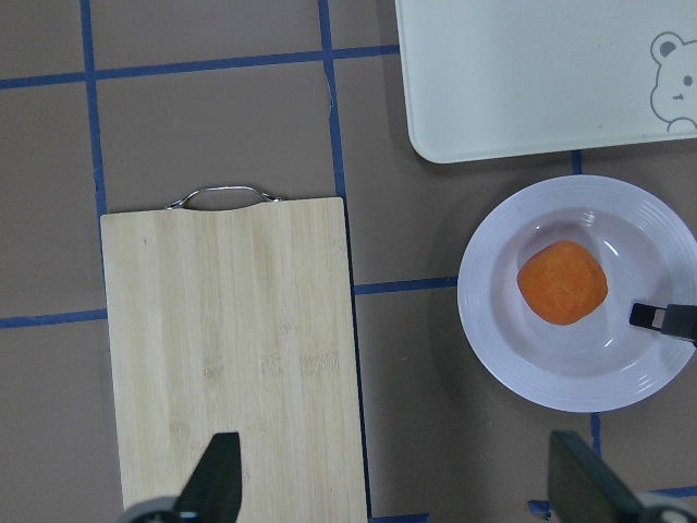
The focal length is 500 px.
[INFO] the plate at [599, 364] from gripper fingertips: 42.0 centimeters
